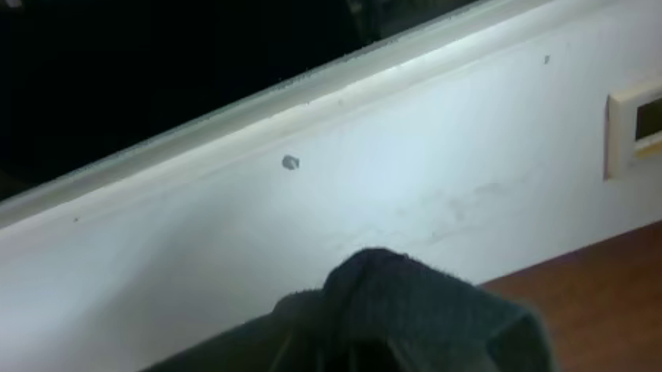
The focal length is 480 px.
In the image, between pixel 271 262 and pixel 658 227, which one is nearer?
pixel 271 262

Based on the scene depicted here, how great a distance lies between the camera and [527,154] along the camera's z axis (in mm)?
545

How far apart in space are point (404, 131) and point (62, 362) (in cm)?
56.9

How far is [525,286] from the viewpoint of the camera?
2.206 ft

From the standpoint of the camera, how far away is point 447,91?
471mm

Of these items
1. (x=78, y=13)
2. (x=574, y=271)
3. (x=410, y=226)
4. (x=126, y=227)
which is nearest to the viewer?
(x=78, y=13)

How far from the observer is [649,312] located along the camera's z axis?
592 millimetres

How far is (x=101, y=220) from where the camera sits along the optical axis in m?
0.511

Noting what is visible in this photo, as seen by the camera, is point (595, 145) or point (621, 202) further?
point (621, 202)

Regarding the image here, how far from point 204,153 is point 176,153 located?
1.20 inches

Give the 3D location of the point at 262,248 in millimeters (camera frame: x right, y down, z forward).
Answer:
(-82, 74, 578)

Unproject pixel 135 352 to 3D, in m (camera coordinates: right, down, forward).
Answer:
(-0.275, 0.234, 0.680)

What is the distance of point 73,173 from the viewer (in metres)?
0.519

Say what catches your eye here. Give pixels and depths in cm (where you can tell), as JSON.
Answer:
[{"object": "shirt", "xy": [426, 305]}, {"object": "white wall", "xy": [457, 180], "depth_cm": 55.3}]

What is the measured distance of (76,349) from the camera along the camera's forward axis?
2.144 ft

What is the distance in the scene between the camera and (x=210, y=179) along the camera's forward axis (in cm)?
49.7

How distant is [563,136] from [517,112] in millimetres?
76

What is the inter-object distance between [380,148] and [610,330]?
38.1 cm
